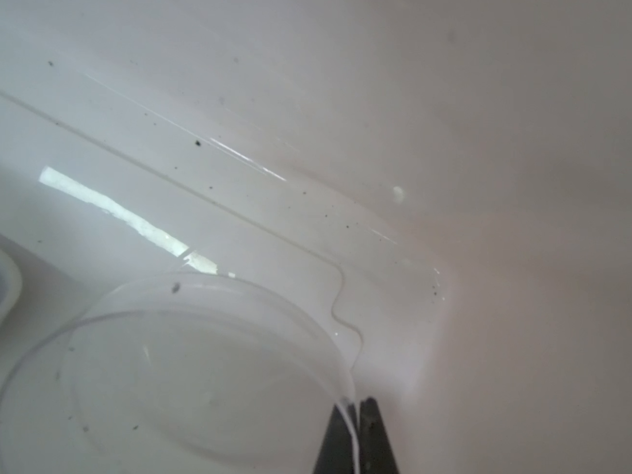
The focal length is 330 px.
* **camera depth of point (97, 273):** 5.2 inches.
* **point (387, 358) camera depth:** 5.8 inches.
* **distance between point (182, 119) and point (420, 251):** 4.3 inches.
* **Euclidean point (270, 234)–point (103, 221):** 2.4 inches.
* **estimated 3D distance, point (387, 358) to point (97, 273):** 4.8 inches.
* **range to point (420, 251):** 5.7 inches.
